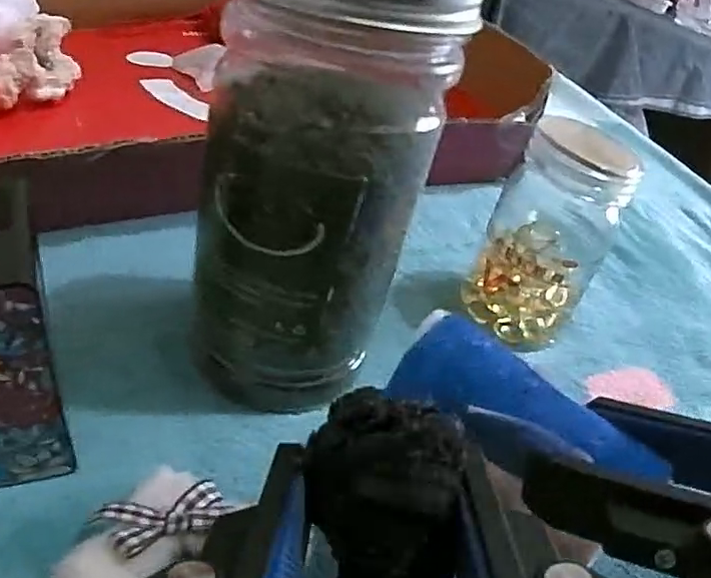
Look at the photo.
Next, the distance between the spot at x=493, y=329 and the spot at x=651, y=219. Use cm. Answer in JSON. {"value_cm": 18.1}
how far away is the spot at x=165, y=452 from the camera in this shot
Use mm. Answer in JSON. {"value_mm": 157}
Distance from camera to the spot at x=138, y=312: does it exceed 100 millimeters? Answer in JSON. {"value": true}
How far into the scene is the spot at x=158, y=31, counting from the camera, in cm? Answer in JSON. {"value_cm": 40.2}
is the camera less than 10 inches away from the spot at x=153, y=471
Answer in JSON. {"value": true}
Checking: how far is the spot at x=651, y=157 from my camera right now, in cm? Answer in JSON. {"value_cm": 42.8}
